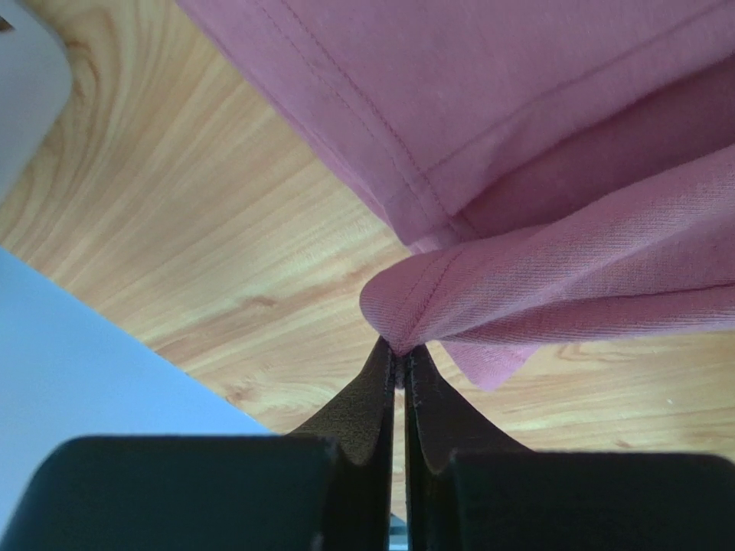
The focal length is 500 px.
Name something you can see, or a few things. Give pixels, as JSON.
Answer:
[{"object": "pink t-shirt", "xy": [620, 172]}]

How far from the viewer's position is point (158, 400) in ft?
1.193

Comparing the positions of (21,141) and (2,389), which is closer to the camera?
(21,141)

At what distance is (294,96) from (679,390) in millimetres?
197

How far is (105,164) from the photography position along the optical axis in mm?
208

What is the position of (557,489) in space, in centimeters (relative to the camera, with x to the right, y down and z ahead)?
(1.2, 1.3, 3.0)

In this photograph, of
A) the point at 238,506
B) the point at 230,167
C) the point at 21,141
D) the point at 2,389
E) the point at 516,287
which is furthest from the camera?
the point at 2,389

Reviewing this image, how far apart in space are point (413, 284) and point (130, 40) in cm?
12.1

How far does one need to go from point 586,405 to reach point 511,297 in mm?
134

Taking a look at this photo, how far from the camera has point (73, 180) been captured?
0.723 feet

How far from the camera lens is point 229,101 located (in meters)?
0.169

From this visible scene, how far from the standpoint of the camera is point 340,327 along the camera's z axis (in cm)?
24.3

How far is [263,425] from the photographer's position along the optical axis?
1.152 feet

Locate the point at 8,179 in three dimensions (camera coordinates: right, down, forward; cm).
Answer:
(-10.4, -2.8, 15.2)

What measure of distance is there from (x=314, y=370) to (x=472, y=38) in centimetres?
19.7

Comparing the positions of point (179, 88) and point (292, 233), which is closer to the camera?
point (179, 88)

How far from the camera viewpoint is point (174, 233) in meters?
0.227

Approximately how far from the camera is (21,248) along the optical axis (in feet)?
0.884
